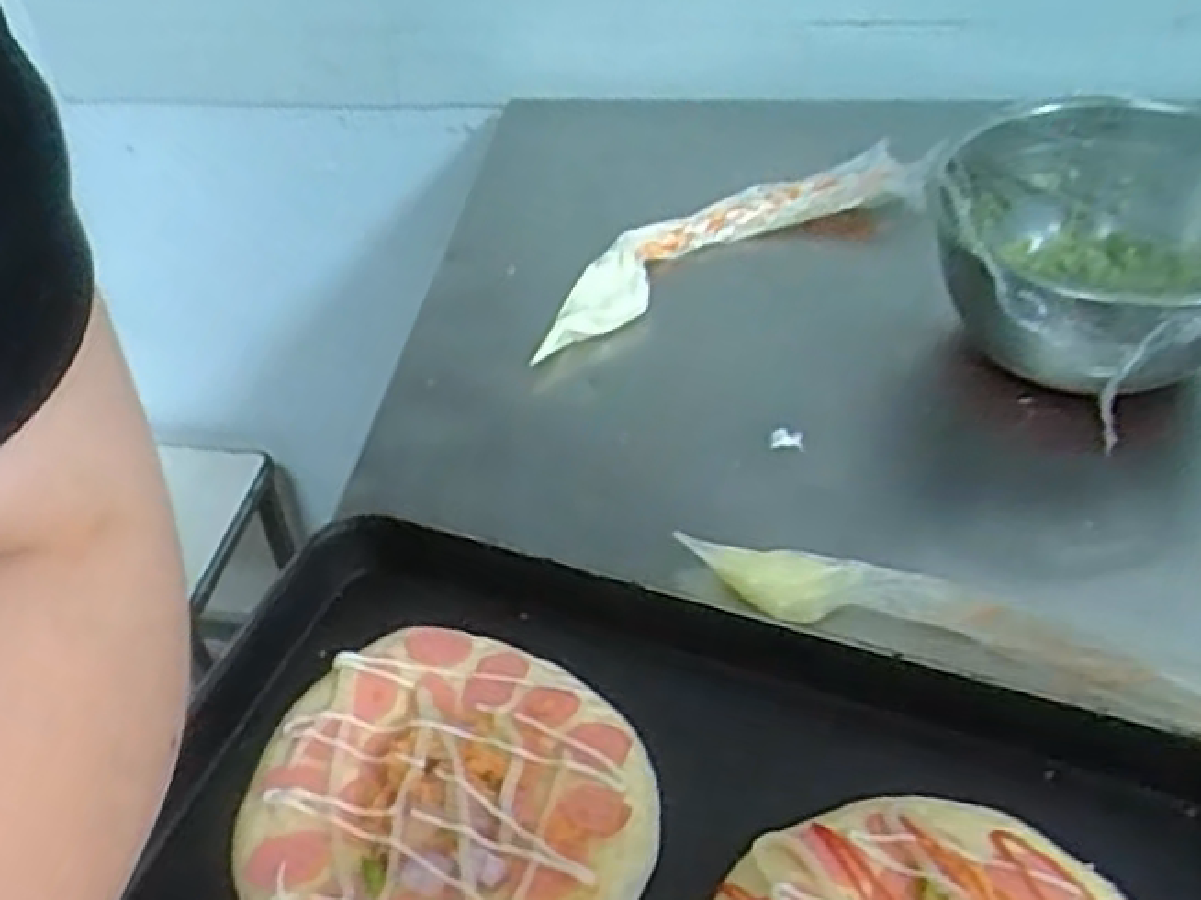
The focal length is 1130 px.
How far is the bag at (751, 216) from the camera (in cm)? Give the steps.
Endpoints: (558, 309), (941, 149)
Actual span: about 25.0 cm
Span in the image = sqrt((941 - 558)^2 + (309 - 149)^2) = 415 px
Depth = focal length * actual span / span in the image = 1130 * 25.0 / 415 = 68.1 cm
